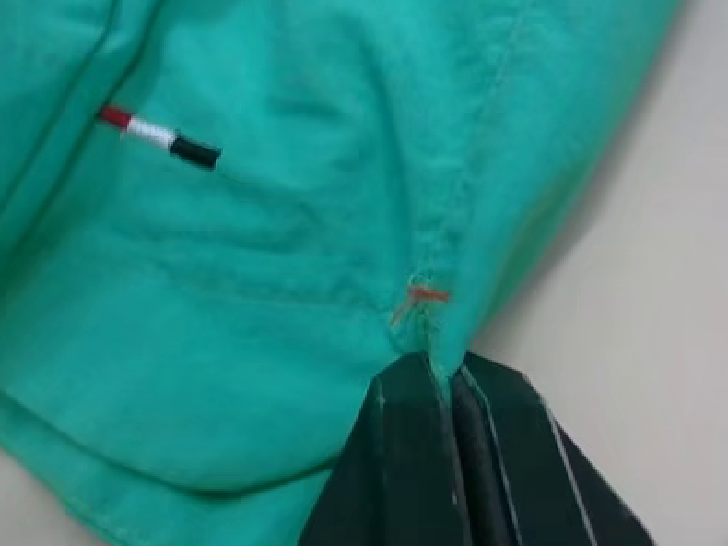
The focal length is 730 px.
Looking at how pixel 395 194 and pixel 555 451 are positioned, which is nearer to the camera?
pixel 555 451

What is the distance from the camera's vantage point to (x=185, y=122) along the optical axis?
0.123 metres

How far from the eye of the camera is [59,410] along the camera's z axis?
109 millimetres

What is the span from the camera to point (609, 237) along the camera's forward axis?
11.0 cm

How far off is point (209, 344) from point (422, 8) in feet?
0.191

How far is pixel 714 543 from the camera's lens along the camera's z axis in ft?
0.301

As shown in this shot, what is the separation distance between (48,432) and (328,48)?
2.89 inches

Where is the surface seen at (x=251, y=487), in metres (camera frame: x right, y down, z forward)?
(-0.016, 0.030, 0.100)

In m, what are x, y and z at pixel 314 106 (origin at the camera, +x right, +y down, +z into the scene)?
(-0.008, -0.025, 0.113)

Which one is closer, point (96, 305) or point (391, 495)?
point (391, 495)

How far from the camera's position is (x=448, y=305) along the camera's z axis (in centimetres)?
9.0

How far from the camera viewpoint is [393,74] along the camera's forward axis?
4.13 inches

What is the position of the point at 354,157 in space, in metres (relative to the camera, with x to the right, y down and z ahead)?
(-0.001, -0.017, 0.109)

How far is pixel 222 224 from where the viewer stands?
0.115 m

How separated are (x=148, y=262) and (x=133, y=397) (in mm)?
23

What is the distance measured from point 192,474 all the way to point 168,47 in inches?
2.94

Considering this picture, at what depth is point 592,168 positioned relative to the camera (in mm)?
104

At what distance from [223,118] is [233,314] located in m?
0.033

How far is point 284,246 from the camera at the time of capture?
0.111 meters

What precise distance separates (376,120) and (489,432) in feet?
0.177

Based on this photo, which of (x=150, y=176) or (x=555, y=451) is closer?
(x=555, y=451)
